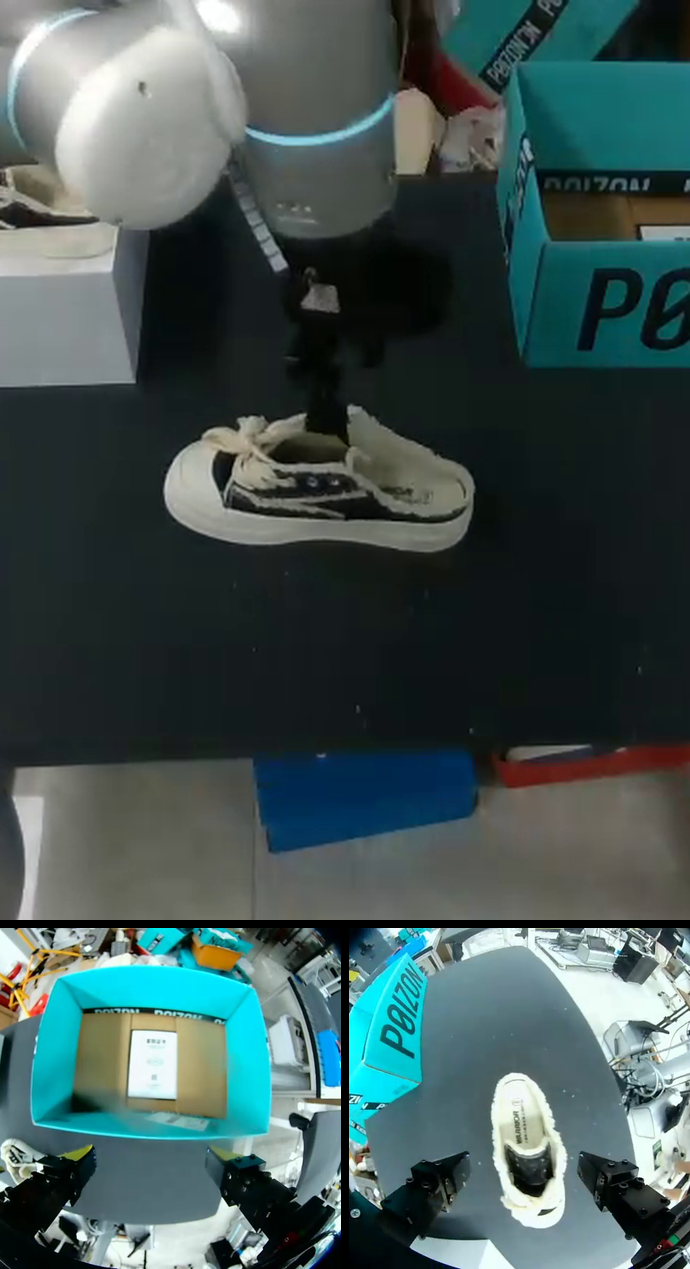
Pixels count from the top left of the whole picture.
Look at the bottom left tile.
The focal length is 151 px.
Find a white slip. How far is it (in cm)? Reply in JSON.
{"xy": [152, 1063], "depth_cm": 34.8}
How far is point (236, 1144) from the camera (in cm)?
35.7
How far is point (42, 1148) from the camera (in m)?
0.346
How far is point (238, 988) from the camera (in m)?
0.203
